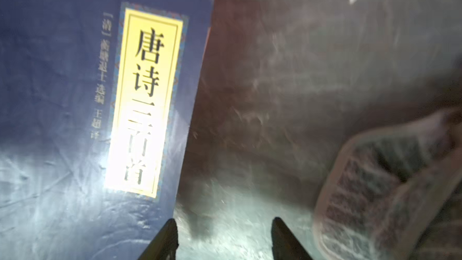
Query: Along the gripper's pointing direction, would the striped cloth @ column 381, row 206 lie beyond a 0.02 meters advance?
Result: yes
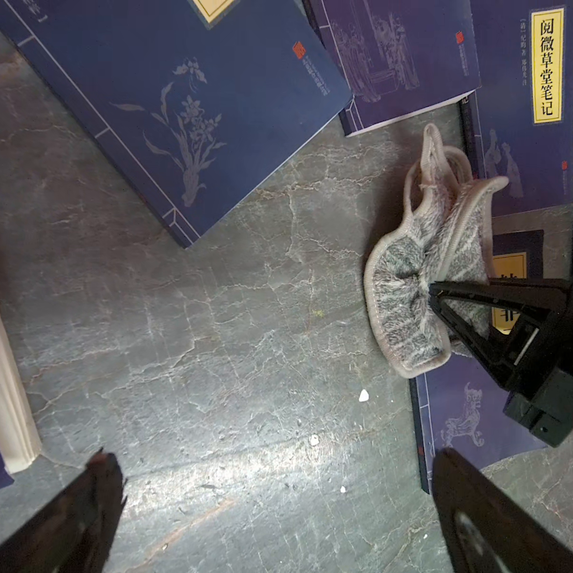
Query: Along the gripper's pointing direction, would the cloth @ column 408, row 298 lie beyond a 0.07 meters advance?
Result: yes
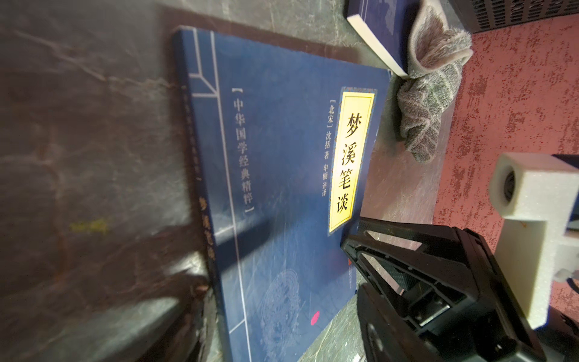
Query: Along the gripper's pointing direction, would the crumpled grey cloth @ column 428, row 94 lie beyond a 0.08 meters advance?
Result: yes
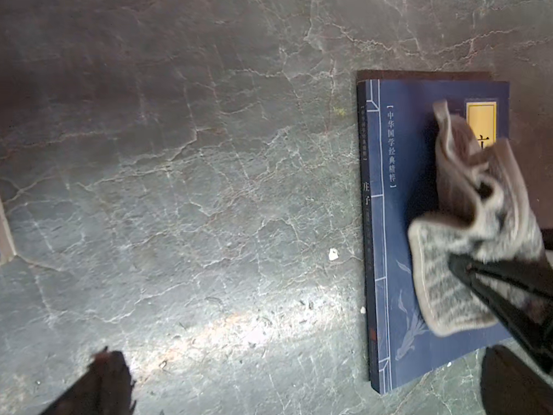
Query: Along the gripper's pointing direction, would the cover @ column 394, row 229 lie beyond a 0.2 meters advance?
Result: no
